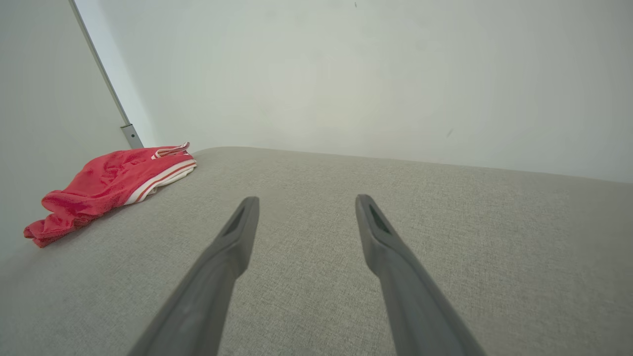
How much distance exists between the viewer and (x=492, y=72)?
408 millimetres

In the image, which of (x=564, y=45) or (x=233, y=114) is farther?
(x=233, y=114)

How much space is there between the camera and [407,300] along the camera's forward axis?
0.065 meters

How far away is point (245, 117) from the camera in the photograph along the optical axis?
0.732 meters

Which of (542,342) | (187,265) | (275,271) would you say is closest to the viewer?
(542,342)

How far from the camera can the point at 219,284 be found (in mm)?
71

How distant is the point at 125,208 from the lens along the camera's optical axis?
36.9 cm

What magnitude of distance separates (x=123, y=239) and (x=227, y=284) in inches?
12.40

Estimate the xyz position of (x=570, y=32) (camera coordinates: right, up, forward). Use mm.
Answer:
(378, 246, 337)

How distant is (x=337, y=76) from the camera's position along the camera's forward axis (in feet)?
1.779

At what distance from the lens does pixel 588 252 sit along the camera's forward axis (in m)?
0.184

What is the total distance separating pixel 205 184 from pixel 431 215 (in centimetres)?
33.2

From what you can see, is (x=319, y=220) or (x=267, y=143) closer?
(x=319, y=220)

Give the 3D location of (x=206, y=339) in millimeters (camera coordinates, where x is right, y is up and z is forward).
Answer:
(-28, -36, 60)

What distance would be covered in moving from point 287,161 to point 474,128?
1.189 ft

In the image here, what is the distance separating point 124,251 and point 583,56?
69.4cm

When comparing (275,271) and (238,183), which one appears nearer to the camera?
(275,271)

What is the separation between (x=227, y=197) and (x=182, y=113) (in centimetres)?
72.2

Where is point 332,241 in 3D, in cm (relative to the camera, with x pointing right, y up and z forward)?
(1.4, -4.3, 23.5)

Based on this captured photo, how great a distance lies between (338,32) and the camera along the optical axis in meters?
0.497

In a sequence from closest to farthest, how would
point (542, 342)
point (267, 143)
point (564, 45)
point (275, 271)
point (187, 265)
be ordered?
point (542, 342)
point (275, 271)
point (187, 265)
point (564, 45)
point (267, 143)

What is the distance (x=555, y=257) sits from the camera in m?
0.186

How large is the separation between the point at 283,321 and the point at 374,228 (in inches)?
5.02
